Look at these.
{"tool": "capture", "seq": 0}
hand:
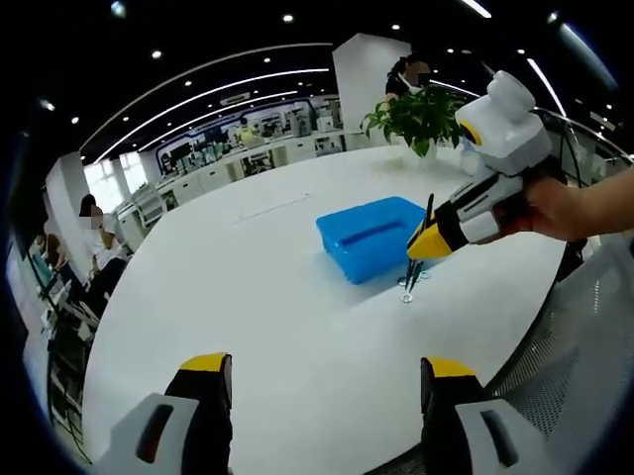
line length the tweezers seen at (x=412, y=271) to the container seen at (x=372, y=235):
142 millimeters
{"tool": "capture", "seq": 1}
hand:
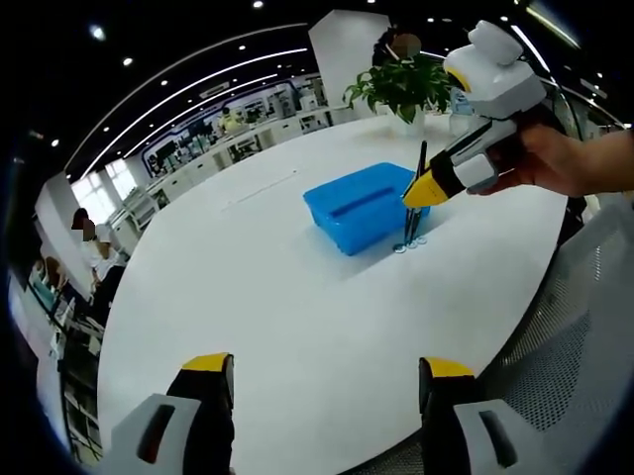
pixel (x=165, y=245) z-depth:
457 millimeters
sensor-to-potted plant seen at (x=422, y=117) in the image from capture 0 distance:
497 millimeters
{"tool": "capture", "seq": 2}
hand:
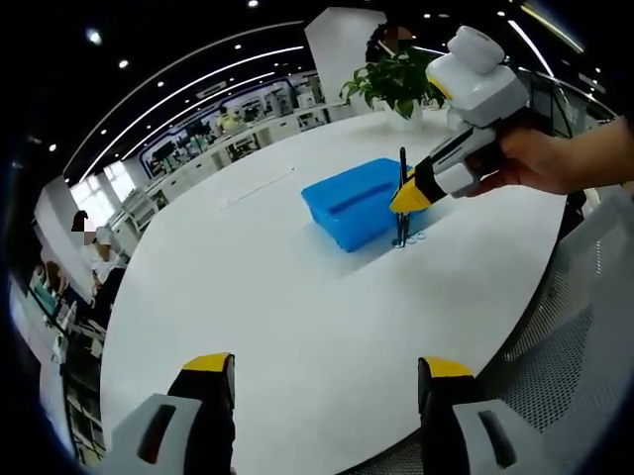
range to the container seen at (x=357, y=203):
328 millimeters
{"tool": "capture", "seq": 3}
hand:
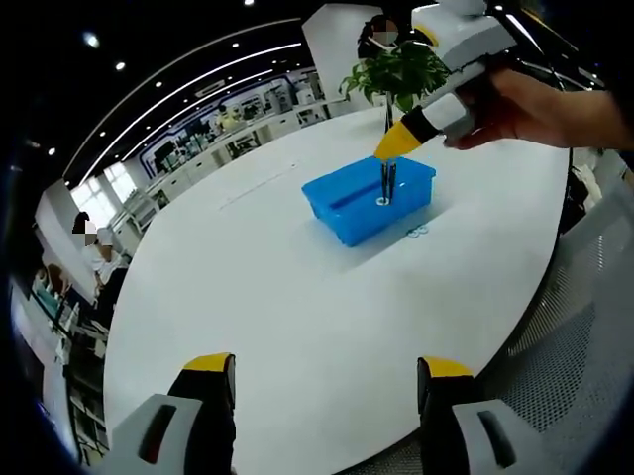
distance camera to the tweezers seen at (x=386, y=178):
201 millimeters
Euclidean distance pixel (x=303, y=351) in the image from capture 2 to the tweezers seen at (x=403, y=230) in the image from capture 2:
174 millimeters
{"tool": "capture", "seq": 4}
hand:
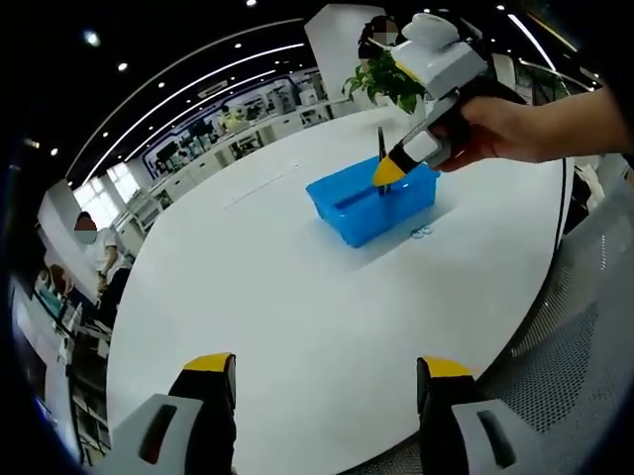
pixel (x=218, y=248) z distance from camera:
365 millimeters
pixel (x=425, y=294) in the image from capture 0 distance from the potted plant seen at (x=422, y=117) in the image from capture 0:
562 millimeters
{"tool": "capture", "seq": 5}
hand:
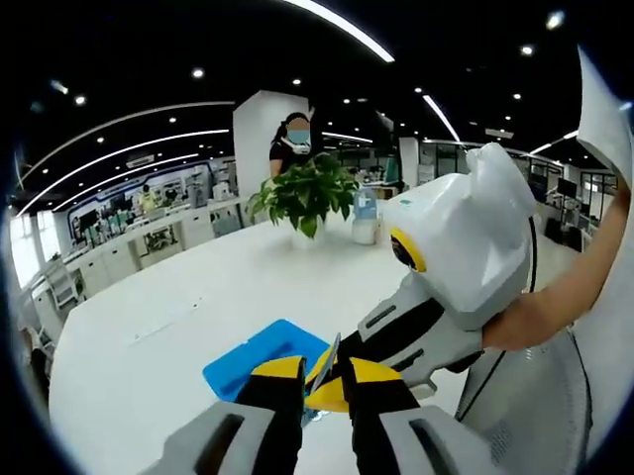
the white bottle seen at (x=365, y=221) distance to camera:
736 millimeters
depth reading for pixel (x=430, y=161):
4834 millimeters
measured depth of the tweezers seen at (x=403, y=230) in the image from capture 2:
234 millimeters
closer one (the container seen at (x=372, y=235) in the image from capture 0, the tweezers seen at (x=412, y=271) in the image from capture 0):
The tweezers
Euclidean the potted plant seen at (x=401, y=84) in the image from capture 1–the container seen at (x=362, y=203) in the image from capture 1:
472 millimeters
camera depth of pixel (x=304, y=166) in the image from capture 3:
514 millimeters
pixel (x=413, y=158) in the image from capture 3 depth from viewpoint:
408 millimeters
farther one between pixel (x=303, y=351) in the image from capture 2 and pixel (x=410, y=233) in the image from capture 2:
Pixel (x=410, y=233) in the image from capture 2
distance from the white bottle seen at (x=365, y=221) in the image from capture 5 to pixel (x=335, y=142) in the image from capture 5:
5035 millimeters
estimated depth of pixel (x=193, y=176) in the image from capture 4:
1966 millimeters
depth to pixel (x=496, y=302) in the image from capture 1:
168 millimeters
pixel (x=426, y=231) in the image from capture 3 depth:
249 millimeters
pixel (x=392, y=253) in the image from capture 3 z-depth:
240 millimeters
